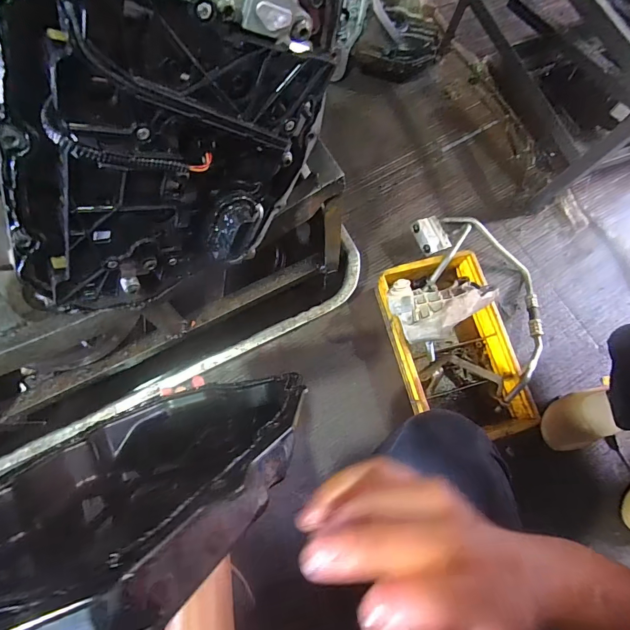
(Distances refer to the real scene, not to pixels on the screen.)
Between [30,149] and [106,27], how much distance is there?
0.317 feet

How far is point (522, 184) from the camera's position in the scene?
89.0 cm

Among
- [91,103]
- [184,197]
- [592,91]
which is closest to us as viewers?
[91,103]

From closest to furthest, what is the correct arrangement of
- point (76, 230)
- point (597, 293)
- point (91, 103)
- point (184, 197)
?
point (91, 103)
point (76, 230)
point (184, 197)
point (597, 293)

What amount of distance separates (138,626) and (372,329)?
2.235 ft

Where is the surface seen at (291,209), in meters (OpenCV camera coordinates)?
(-0.027, -0.124, 0.449)

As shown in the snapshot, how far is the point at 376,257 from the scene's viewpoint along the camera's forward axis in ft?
2.76

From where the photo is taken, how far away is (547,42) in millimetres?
973

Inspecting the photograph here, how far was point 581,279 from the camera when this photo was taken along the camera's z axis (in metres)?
0.84

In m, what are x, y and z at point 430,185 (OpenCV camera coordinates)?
(0.270, -0.303, 0.893)

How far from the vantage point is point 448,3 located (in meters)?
1.09

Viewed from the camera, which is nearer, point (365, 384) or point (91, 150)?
point (91, 150)

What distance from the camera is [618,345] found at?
687mm

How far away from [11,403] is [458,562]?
2.200ft

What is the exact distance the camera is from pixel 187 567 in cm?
16.8

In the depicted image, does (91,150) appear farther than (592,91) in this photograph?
No

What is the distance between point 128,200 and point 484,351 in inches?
28.27

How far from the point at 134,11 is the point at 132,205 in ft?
0.39

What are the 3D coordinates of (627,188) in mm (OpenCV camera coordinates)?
(800, -323, 977)

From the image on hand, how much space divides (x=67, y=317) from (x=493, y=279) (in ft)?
2.63

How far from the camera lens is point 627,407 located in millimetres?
687

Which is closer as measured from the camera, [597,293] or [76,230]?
[76,230]

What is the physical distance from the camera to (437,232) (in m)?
0.80
